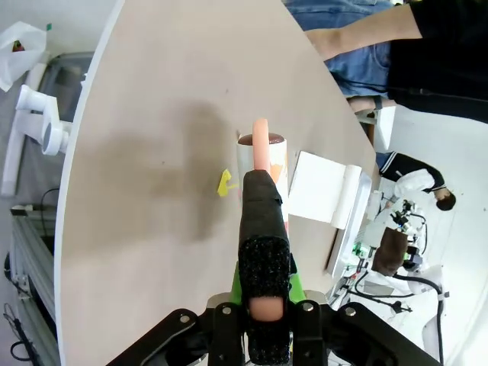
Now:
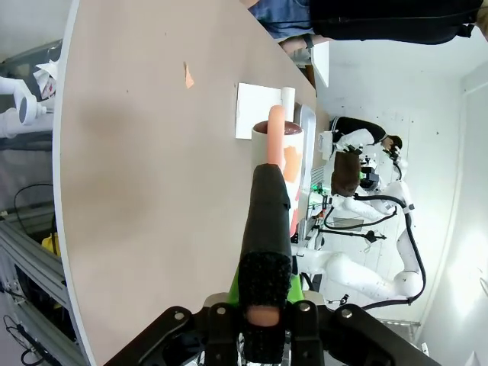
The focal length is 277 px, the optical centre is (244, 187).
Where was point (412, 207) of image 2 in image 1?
[447, 294]
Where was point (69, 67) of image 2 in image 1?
[83, 125]
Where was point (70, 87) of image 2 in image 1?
[81, 151]
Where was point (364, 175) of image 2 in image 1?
[409, 257]
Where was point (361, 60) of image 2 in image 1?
[423, 123]
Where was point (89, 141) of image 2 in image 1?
[100, 220]
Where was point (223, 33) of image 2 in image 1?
[294, 91]
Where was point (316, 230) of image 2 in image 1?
[344, 290]
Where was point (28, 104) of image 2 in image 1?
[52, 133]
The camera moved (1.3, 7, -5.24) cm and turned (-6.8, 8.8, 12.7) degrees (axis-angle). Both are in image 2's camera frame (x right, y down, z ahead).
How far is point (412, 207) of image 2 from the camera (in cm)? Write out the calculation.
Same point in image 1: (447, 294)
Lens distortion: too large to triangulate
Estimated depth ≈ 106.2 cm
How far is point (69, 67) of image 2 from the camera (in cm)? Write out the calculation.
Same point in image 1: (83, 125)
Lens distortion: too large to triangulate
Estimated depth ≈ 18.5 cm
